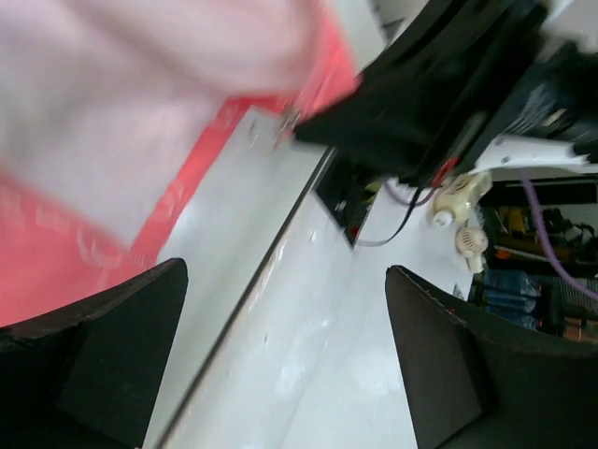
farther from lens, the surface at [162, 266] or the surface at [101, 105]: The surface at [101, 105]
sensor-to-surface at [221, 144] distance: 348 mm
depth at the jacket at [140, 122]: 290 mm
